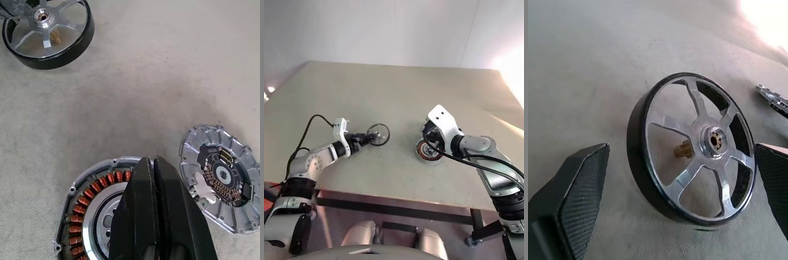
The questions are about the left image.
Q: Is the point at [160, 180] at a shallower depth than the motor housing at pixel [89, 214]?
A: yep
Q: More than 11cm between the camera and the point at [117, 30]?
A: yep
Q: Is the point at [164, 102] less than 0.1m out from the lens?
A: nope
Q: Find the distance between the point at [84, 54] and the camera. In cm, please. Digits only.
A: 22.3
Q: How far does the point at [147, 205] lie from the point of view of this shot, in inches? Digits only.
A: 2.7
